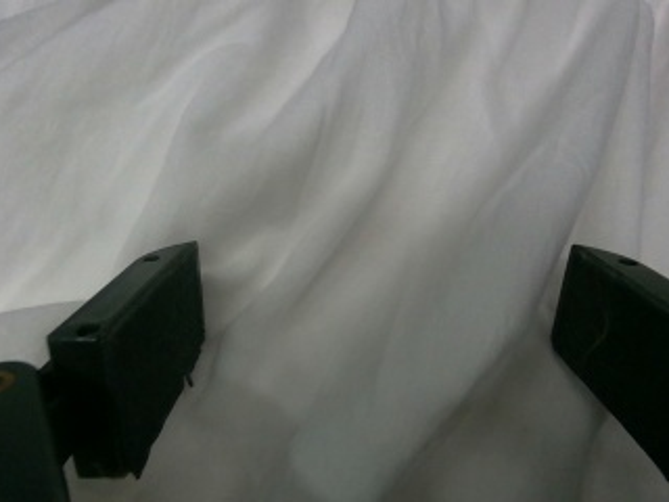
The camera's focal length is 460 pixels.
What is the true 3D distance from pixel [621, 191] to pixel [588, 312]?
54 mm
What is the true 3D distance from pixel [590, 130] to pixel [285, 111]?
92 mm
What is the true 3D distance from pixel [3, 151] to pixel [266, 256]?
95 mm
